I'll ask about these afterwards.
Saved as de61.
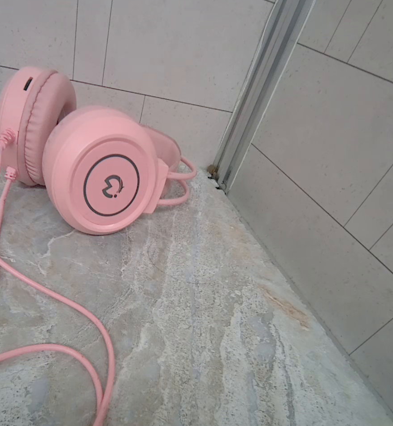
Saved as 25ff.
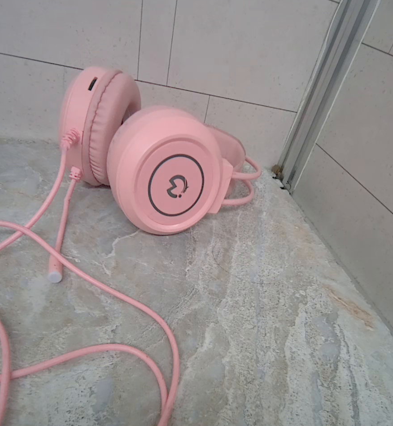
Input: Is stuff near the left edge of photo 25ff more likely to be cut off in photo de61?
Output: Yes
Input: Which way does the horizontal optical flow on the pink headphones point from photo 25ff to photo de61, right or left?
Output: Left
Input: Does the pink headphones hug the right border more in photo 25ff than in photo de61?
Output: Yes
